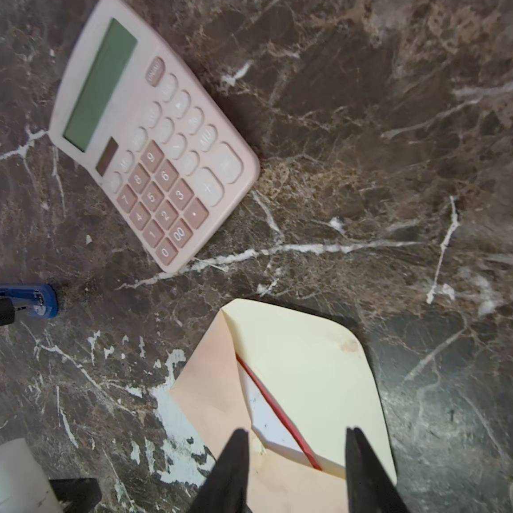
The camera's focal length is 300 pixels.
Vertical direction of the white cylinder at pixel (8,480) from the peach-beige paper envelope at pixel (302,354) in the frame: down
compared to the peach-beige paper envelope at pixel (302,354), the white cylinder at pixel (8,480) is more to the left in this shot.
